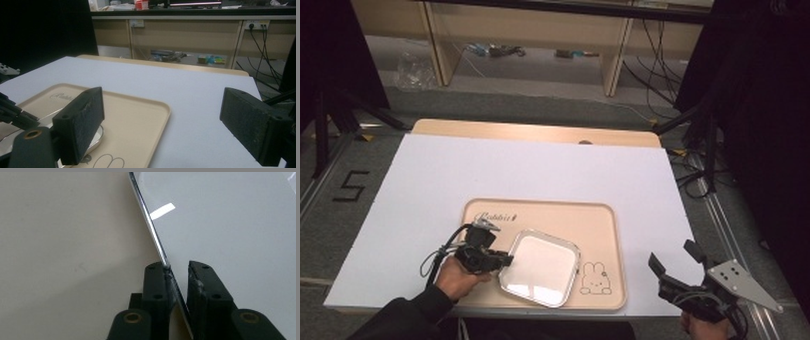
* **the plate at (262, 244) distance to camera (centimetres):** 18.6
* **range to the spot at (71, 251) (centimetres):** 13.4
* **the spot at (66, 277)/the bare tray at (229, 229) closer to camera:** spot at (66, 277)
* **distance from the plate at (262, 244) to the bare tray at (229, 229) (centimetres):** 3.2
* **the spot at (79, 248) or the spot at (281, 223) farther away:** spot at (281, 223)
